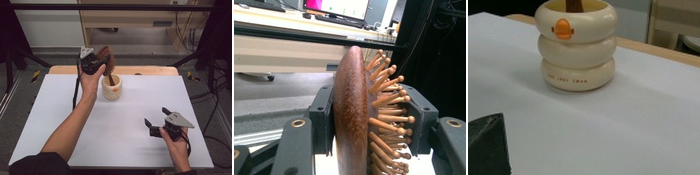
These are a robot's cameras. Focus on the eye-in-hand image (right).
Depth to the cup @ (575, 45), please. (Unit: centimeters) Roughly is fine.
30 cm
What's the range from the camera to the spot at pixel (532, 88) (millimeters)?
351 mm
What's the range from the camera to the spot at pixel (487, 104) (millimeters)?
317 mm
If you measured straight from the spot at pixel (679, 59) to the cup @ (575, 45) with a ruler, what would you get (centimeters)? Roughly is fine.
25 cm
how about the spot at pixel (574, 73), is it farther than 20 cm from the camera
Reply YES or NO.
YES
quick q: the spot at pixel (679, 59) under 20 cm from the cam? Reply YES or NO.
NO
